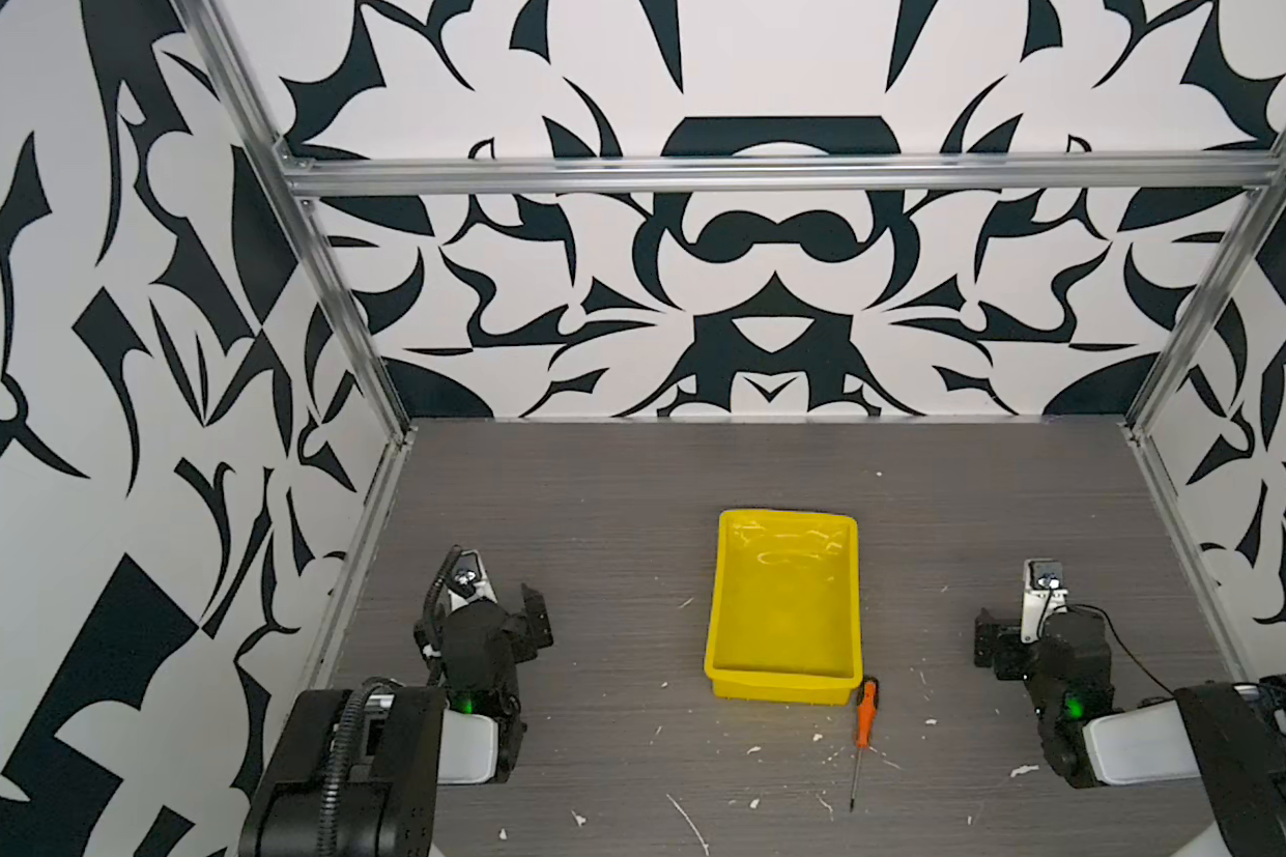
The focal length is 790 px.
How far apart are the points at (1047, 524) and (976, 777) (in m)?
0.417
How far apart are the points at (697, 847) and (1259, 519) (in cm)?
81.0
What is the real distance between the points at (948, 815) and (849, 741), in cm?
13.0
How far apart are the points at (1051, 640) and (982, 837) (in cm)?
24.6
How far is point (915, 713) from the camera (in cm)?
92.9
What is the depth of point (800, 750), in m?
0.901
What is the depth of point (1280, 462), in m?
0.967
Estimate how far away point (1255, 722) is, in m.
0.507
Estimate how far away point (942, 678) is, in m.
0.965
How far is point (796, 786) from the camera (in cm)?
87.8
